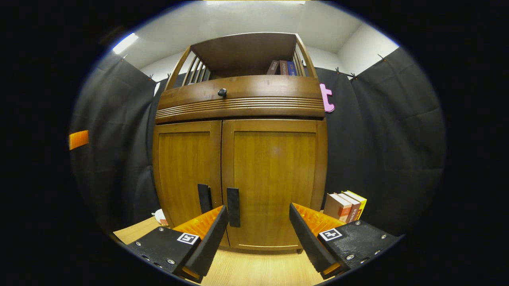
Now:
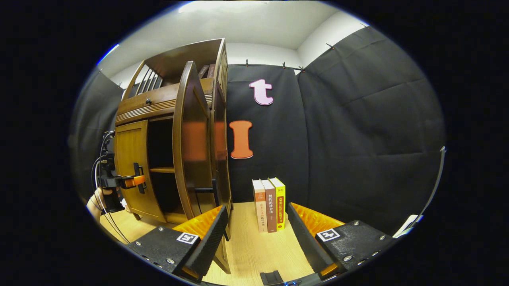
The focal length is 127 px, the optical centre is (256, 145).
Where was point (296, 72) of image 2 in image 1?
[348, 79]
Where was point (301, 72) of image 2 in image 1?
[353, 79]
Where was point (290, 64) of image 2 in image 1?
[342, 70]
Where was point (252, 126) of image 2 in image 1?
hidden
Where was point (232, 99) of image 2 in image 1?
hidden
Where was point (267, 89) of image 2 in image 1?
[328, 95]
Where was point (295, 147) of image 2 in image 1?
[353, 158]
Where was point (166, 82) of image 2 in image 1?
[215, 75]
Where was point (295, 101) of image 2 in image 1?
[353, 110]
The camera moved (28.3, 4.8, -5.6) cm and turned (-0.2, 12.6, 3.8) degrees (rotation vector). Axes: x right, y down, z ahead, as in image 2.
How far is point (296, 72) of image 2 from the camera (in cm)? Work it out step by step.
Match in image 1: (348, 79)
Lens distortion: too large to triangulate
Estimated depth ≈ 118.9 cm
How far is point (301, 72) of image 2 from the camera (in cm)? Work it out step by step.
Match in image 1: (353, 79)
Lens distortion: too large to triangulate
Estimated depth ≈ 112.5 cm
